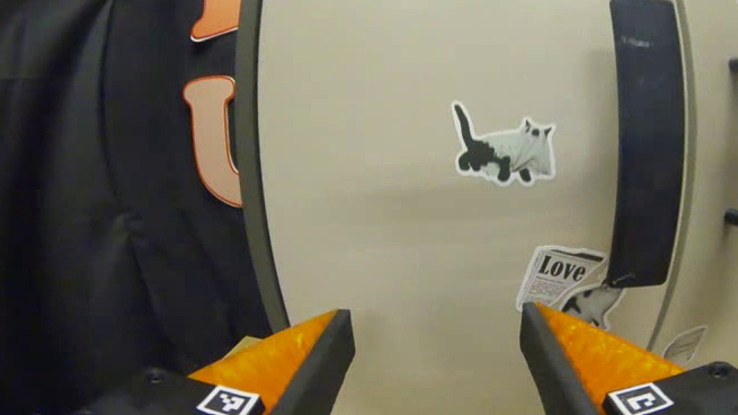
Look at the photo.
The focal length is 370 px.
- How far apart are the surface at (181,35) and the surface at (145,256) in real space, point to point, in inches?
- The surface at (181,35) and the surface at (145,256) are 26.8 inches apart.
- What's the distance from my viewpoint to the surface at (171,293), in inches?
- The surface at (171,293) is at a depth of 36.2 inches.
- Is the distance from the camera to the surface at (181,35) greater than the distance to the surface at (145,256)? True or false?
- false
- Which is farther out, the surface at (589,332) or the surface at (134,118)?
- Comparing how far the surface at (589,332) and the surface at (134,118) are from the camera, the farther is the surface at (134,118).
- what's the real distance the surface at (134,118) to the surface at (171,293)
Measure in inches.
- The segment joining the surface at (134,118) and the surface at (171,293) has a length of 21.7 inches.
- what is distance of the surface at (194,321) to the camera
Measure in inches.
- The surface at (194,321) has a depth from the camera of 37.3 inches.
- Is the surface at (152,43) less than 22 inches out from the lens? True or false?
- false
